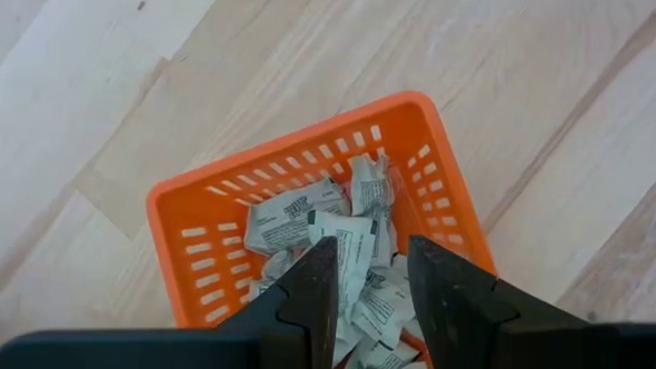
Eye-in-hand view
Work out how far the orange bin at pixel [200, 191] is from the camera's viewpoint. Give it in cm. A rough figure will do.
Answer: 15 centimetres
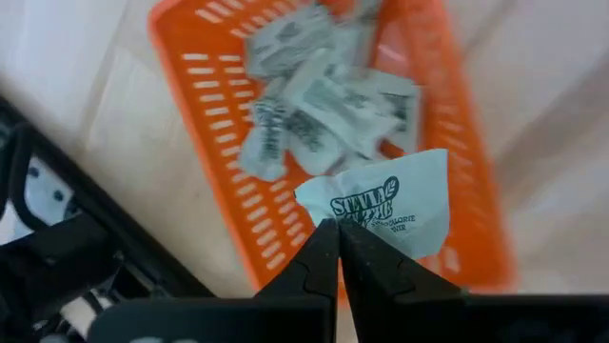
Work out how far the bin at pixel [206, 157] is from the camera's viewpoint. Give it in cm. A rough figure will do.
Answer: 15 centimetres
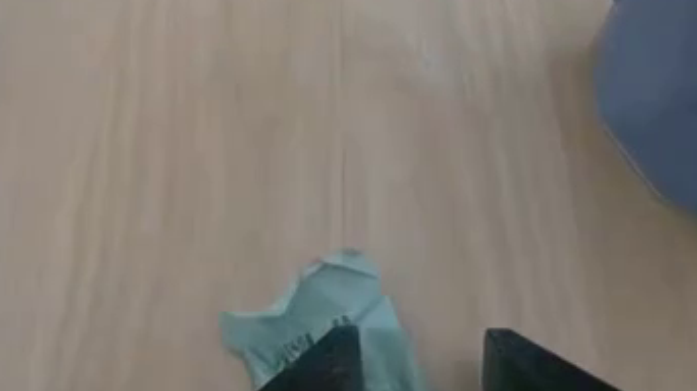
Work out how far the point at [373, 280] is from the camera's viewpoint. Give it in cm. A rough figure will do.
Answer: 11 centimetres
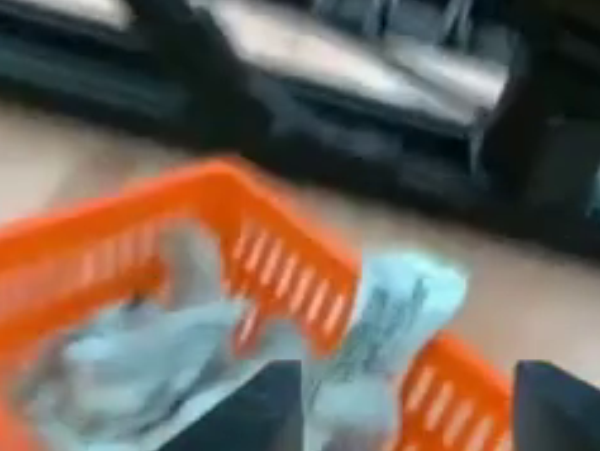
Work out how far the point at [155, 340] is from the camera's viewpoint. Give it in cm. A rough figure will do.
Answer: 22 centimetres
